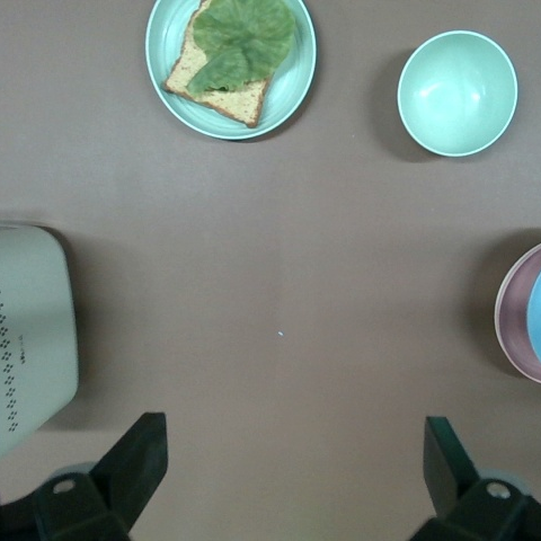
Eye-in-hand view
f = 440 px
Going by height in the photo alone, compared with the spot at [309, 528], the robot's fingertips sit higher.
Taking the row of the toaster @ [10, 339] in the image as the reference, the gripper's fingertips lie below it.
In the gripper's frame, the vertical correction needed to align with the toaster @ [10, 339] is 3 centimetres down.
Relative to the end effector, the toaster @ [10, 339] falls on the left.
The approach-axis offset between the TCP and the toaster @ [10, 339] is 28 centimetres.
